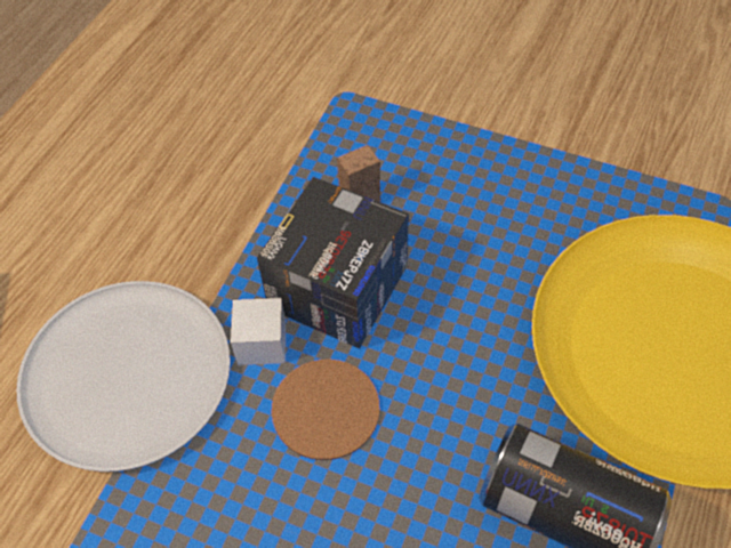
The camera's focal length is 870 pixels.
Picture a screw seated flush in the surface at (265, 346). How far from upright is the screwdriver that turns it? 89°
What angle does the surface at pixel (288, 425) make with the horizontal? 0°
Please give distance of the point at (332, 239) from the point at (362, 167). 0.10 metres
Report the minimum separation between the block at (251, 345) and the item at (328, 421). 0.01 metres
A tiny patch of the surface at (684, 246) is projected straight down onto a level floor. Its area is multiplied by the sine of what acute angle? 64°
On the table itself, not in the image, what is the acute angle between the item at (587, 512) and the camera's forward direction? 61°
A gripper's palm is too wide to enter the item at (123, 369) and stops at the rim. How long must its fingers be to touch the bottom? 0.01 metres
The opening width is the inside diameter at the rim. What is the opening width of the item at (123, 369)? 0.17 metres
